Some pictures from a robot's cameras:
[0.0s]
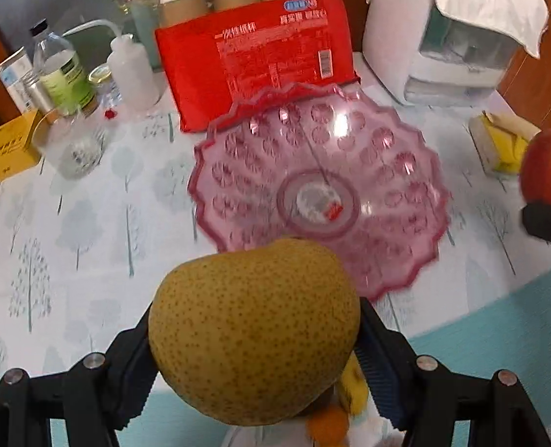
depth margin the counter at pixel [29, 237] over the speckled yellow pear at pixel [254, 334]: 9.9 inches
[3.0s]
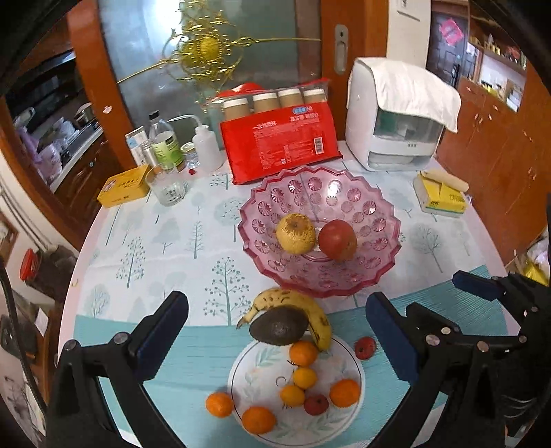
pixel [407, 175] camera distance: 19.7 inches
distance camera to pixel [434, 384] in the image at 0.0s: 2.4 inches
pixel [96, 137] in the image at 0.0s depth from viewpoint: 16.0 inches
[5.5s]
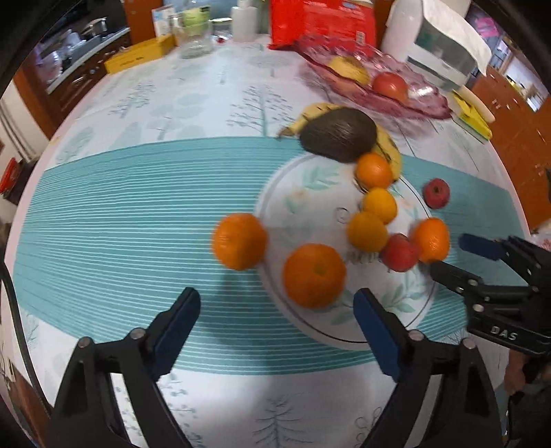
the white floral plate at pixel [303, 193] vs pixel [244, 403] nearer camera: pixel [244, 403]
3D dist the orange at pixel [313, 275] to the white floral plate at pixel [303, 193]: 3.6 inches
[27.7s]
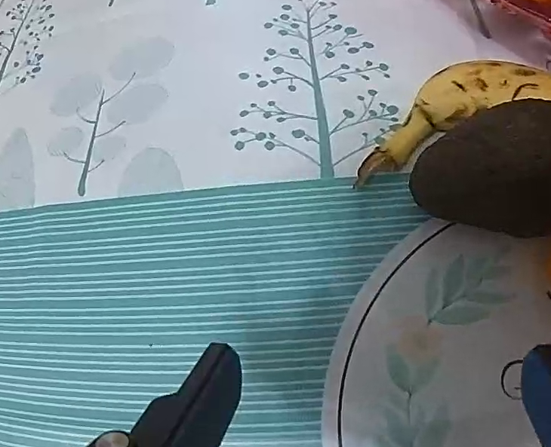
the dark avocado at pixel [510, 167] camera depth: 6.0 inches
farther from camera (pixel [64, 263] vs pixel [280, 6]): pixel [280, 6]
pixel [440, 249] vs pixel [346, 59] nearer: pixel [440, 249]
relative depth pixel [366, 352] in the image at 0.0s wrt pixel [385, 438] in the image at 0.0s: -5.9 inches
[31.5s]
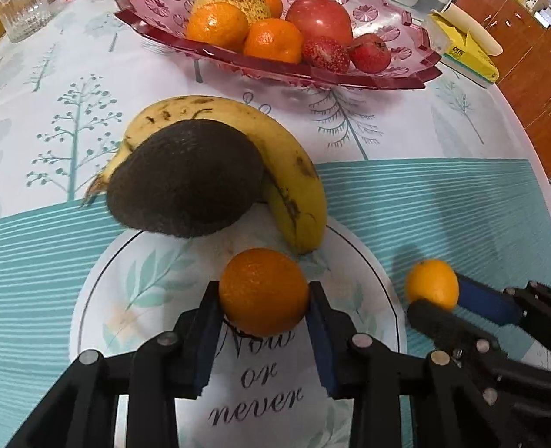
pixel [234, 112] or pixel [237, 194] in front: pixel [237, 194]
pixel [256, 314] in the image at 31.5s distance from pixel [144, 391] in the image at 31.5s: 2.2 inches
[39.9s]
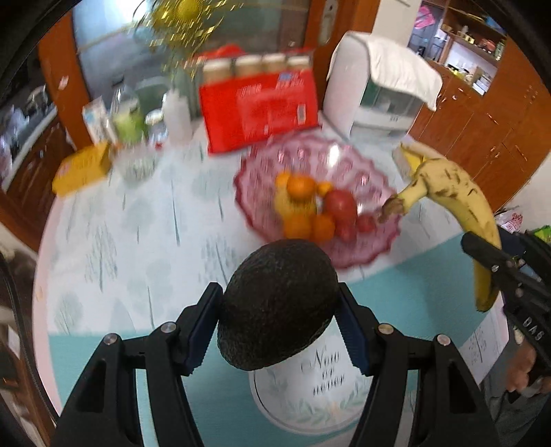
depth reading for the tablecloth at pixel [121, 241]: 12.1 inches
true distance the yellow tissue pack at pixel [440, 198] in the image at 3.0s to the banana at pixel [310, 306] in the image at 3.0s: 15.6 inches
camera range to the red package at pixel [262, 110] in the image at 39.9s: 15.1 inches
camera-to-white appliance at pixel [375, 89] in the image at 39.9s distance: 14.2 inches
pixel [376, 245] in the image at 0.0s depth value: 12.3 inches
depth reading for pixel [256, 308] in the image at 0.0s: 2.9 inches
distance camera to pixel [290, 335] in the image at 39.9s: 3.5 inches
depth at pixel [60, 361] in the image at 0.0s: 10.1 inches
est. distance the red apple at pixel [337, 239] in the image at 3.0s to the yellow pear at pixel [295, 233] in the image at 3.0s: 2.7 inches
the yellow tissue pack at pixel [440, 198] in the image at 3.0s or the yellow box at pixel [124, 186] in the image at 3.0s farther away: the yellow box
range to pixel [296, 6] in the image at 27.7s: 10.2 inches
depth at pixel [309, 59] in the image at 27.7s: 9.5 inches
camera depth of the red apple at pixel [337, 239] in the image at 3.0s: 12.9 inches
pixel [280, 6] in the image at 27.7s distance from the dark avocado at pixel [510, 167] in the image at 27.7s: 7.0 inches
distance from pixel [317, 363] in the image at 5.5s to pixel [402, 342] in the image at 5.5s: 3.9 inches
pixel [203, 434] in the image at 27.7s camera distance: 3.6 inches
